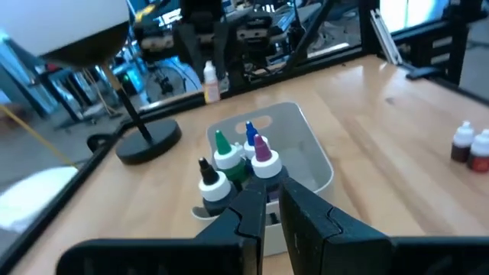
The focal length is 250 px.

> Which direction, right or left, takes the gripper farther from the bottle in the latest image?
Left
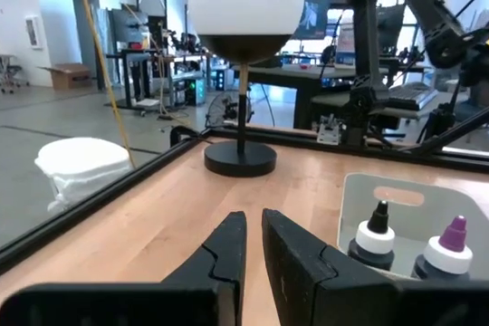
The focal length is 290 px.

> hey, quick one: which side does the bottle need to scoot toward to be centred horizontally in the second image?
Left
